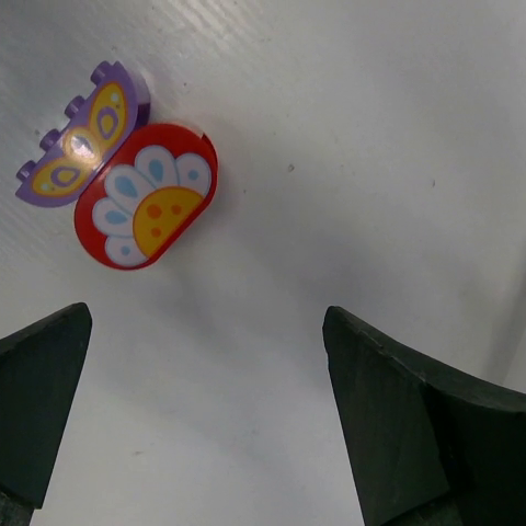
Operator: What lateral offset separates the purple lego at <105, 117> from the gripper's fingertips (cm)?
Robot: 3.5 to the left
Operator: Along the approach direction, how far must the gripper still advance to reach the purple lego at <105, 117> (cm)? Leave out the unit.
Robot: 5.4
